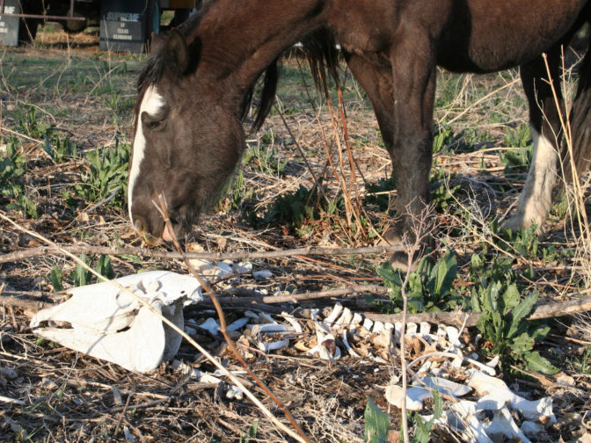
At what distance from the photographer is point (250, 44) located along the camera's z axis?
307 centimetres

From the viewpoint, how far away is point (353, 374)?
2.32 m

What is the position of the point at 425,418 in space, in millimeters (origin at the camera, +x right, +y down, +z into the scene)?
(389, 593, 2008)

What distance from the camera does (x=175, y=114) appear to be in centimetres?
306

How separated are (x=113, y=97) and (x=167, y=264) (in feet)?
11.8

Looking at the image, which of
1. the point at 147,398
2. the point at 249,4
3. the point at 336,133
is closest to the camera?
the point at 147,398

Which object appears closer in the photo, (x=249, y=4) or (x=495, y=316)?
(x=495, y=316)

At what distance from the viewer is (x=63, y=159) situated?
4480 mm

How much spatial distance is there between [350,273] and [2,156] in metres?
2.43

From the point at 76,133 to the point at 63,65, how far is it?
3416 mm

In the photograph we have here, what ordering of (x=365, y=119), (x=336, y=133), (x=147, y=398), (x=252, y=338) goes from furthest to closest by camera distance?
(x=365, y=119), (x=336, y=133), (x=252, y=338), (x=147, y=398)

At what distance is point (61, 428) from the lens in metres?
1.88

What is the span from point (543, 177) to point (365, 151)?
1.58 meters

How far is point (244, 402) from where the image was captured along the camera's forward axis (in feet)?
6.95

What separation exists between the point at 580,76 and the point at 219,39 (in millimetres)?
2287

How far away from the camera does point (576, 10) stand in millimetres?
3455

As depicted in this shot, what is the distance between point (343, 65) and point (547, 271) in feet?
12.9

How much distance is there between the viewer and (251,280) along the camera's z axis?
118 inches

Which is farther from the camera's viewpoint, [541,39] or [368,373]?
[541,39]

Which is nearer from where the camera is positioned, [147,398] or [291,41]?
[147,398]

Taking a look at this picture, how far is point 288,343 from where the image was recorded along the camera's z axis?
2482 mm

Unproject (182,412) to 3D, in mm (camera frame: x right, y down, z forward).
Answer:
(-345, 583, 2028)

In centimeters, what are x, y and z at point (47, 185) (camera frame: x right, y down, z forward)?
(-152, -22, 405)
